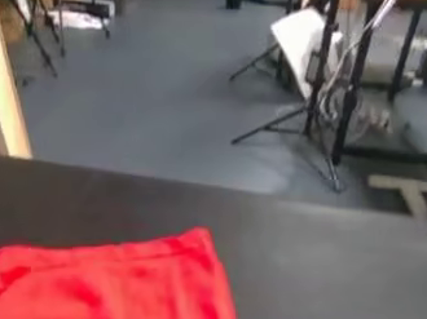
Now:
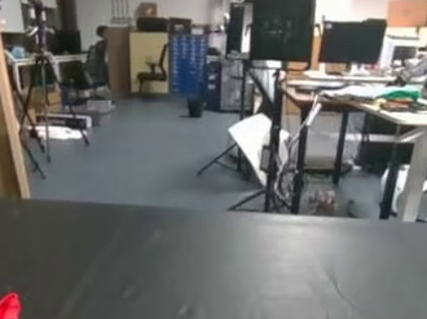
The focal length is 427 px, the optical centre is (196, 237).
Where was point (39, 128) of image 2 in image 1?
[53, 14]
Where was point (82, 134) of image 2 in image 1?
[102, 24]
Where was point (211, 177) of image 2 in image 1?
[245, 84]
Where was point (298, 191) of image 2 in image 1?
[348, 112]
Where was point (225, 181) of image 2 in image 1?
[261, 90]
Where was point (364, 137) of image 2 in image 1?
out of view
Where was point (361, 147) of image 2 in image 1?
out of view
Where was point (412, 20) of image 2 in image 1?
out of view
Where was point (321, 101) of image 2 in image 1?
out of view
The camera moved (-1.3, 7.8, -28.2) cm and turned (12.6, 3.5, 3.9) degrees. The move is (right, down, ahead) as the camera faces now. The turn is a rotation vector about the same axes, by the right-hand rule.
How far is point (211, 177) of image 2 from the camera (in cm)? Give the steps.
In image 1: (245, 84)
Lens distortion: small
Corrected for the turn = (245, 84) rotated by (-12.6, -3.5, -3.9) degrees = (210, 182)
Disparity in y = 182 - 177 = 5 px, too small to triangulate
Estimated depth ≈ 333.8 cm
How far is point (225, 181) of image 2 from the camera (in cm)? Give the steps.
In image 1: (261, 90)
Lens distortion: small
Corrected for the turn = (261, 90) rotated by (-12.6, -3.5, -3.9) degrees = (225, 187)
Disparity in y = 187 - 181 = 6 px, too small to triangulate
Estimated depth ≈ 323.9 cm
